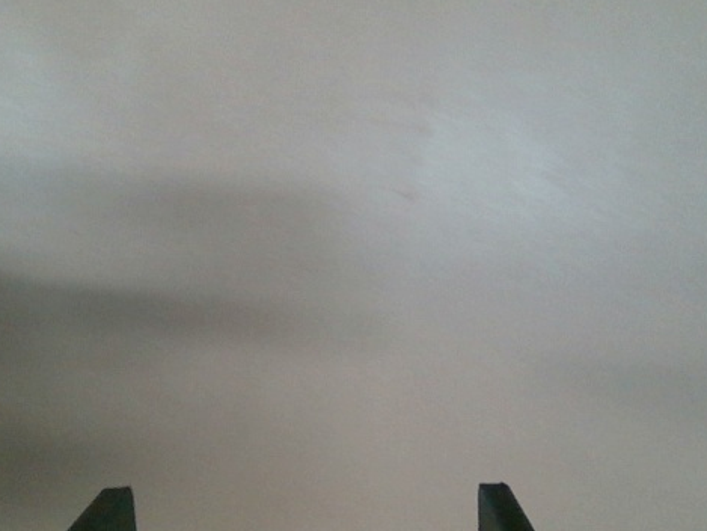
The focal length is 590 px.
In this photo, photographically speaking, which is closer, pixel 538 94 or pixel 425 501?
pixel 538 94

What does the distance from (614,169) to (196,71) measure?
1.026ft

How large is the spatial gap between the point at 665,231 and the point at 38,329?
1.586ft

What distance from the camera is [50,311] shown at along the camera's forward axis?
0.44m

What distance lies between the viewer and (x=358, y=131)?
16.75 inches

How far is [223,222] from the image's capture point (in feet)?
1.42

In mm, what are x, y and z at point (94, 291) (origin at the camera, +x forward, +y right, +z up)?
(437, -196, -20)

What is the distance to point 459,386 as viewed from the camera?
1.503 feet

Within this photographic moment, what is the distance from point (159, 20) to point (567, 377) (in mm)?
405

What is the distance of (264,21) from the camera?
0.41 m

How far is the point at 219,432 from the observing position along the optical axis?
0.46m

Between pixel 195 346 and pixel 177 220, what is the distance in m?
0.10

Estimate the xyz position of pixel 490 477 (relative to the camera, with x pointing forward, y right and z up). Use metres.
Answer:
(0.470, 0.111, -0.172)

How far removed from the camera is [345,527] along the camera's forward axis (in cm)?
47.3

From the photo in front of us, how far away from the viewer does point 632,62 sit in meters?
0.42

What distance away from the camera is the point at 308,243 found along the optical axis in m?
0.44

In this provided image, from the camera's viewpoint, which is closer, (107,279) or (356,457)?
(107,279)

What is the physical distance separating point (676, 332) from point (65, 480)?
1.635ft

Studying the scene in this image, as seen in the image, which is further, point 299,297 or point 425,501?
point 425,501

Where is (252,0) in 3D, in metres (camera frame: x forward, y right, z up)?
(0.409, -0.071, 0.185)

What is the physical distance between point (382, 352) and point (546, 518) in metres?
0.20
